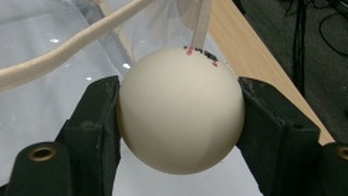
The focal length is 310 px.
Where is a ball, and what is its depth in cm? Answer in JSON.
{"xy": [179, 110], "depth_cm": 8.2}
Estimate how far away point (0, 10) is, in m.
0.385
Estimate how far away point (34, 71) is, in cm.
12.4
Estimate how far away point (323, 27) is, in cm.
151.2
